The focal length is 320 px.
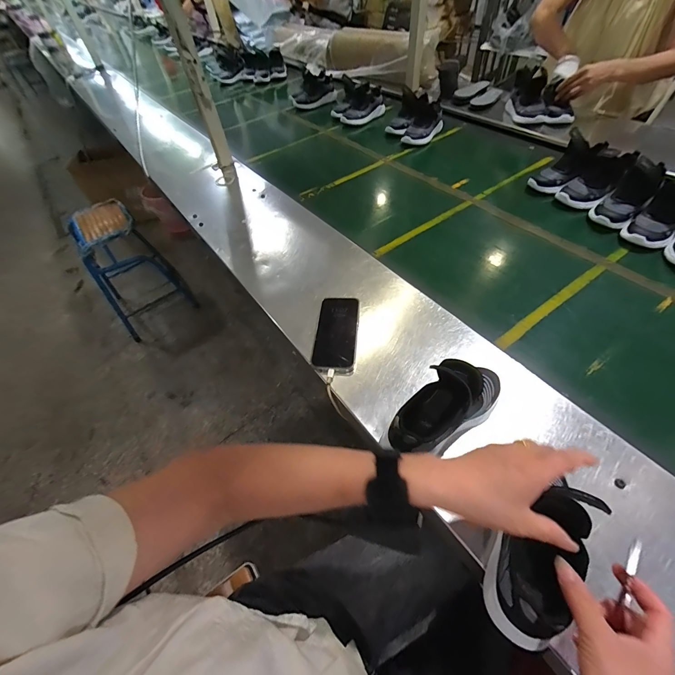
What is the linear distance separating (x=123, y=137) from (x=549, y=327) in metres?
1.346

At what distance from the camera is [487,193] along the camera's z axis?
32.61 inches

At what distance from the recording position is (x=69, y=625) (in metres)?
0.172

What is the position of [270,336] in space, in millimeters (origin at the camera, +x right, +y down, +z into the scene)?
(-281, -5, 1367)

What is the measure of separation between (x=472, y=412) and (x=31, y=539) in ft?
1.432

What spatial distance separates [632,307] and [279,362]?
41.63 inches

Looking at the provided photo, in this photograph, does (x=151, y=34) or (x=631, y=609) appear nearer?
(x=631, y=609)

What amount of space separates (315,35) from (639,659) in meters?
1.713

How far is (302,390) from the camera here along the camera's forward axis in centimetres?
127.5

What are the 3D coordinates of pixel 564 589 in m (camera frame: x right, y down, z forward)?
(0.201, 0.223, 0.287)

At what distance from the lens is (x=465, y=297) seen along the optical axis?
29.05 inches

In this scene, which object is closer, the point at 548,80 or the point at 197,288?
the point at 548,80

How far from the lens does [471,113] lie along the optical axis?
100.6 centimetres

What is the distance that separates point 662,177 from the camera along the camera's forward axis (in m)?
0.673

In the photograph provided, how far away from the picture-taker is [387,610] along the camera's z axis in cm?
40.0

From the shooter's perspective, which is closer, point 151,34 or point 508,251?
point 508,251

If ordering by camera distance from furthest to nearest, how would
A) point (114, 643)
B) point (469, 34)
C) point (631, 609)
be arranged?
1. point (469, 34)
2. point (631, 609)
3. point (114, 643)

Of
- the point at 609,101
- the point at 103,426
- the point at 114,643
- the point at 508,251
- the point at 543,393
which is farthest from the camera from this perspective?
the point at 103,426

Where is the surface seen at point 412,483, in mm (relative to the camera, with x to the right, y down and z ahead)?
(65, 125, 278)

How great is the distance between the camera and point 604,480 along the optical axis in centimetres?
41.6

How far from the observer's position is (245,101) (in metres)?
1.514

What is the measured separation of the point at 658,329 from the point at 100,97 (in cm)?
195.4

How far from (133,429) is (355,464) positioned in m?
1.270
